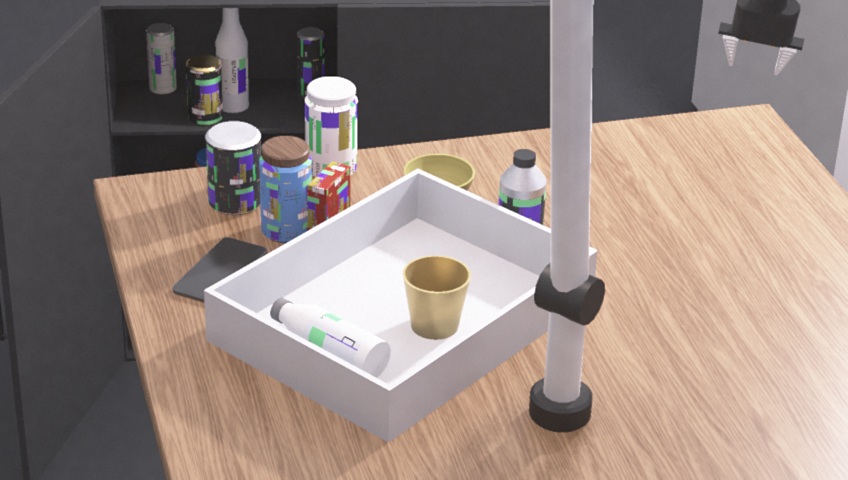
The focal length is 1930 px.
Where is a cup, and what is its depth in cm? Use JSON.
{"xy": [435, 295], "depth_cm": 234.6}
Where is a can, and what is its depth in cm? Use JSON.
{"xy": [233, 167], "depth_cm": 259.1}
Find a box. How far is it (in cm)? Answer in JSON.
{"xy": [328, 194], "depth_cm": 254.3}
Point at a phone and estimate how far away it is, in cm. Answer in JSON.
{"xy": [217, 266], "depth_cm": 251.3}
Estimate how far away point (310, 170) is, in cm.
254.2
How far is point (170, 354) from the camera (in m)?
2.36
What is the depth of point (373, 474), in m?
2.18
